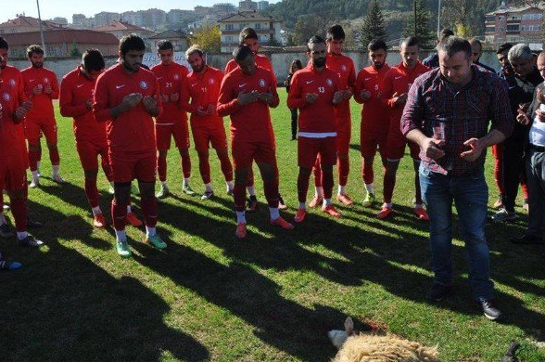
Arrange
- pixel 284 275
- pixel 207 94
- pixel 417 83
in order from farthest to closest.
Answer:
pixel 207 94
pixel 284 275
pixel 417 83

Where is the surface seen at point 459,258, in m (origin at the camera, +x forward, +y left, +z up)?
(4.99, -2.06, -0.85)

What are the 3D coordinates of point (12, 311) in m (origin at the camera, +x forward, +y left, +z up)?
(4.15, 2.39, -1.20)

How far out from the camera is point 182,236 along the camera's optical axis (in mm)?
5891

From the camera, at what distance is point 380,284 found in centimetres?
449

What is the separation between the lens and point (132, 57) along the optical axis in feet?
16.1

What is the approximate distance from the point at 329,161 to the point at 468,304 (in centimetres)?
268

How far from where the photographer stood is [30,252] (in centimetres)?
550

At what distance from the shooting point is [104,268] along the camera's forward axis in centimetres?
500

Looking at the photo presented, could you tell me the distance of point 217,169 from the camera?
9.26 m

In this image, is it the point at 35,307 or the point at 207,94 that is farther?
the point at 207,94

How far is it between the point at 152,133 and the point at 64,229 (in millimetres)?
2128

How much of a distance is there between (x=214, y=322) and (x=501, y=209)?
15.3ft

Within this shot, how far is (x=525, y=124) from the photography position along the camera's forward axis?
526 cm

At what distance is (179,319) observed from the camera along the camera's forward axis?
3.97 metres

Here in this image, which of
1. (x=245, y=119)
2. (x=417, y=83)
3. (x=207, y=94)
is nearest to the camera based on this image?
(x=417, y=83)

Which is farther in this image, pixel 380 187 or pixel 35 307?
pixel 380 187

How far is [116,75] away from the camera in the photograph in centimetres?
501

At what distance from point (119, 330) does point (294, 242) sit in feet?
7.88

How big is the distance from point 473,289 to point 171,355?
268 centimetres

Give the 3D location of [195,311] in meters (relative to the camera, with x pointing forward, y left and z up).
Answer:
(4.09, 0.70, -1.18)

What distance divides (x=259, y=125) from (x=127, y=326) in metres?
2.86

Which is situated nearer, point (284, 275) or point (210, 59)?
point (284, 275)
